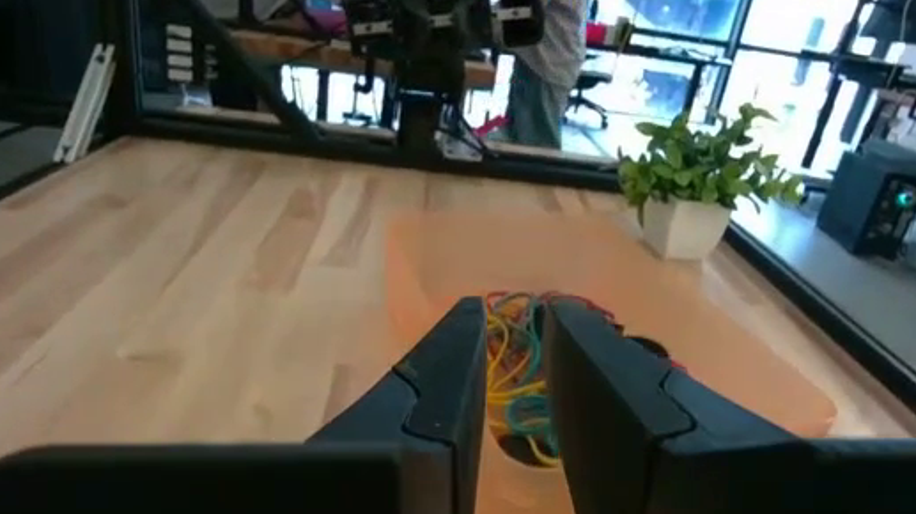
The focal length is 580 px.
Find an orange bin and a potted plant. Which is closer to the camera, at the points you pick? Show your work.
Orange bin: pixel (463, 252), depth ≈ 45.9 cm
Potted plant: pixel (695, 171), depth ≈ 53.6 cm
Comparison: 45.9 < 53.6
Closer: orange bin
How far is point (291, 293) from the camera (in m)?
0.435
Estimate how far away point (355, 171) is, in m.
0.716
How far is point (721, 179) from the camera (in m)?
0.536
